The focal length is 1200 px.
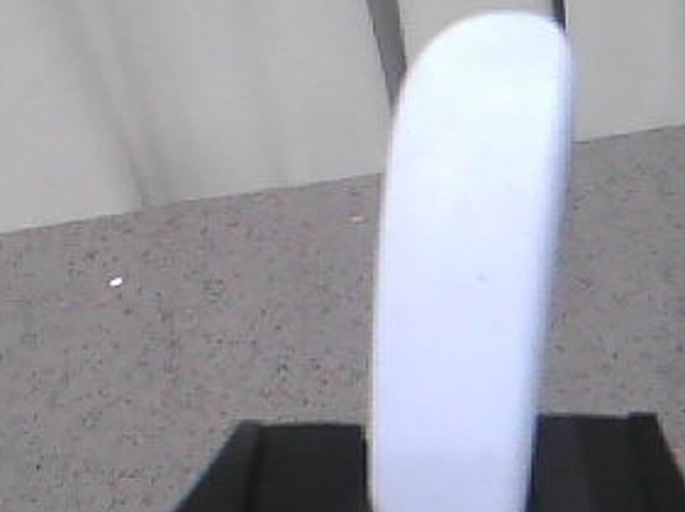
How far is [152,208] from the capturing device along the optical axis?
73.8 cm

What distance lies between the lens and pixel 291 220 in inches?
27.69

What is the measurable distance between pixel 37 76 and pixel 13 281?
116 mm

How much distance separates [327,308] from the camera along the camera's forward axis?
64.0cm

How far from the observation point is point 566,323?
0.599 metres

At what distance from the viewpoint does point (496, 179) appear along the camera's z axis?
0.090 m

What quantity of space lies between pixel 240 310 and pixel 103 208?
0.454ft

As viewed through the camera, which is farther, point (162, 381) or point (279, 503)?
point (162, 381)

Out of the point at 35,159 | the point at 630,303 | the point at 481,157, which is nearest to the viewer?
the point at 481,157

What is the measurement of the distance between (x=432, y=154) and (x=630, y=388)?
490 mm

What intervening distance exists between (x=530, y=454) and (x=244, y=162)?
0.645 meters

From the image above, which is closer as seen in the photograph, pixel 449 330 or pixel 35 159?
pixel 449 330

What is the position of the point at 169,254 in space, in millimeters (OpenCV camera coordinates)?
(-98, -1, 696)

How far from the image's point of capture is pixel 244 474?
0.104 metres

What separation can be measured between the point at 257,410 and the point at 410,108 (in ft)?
1.652

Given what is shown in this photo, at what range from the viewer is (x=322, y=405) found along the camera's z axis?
1.909 ft

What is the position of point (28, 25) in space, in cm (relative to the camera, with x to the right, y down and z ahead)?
(-17.1, -12.6, 67.1)

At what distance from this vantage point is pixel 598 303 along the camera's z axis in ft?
1.990

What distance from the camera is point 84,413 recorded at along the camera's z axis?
608mm

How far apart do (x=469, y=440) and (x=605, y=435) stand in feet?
0.063

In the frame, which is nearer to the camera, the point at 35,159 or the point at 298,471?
the point at 298,471

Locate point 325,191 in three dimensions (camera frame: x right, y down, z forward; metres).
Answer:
(-0.010, -0.038, 0.722)

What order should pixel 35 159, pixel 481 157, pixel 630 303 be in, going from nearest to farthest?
pixel 481 157
pixel 630 303
pixel 35 159
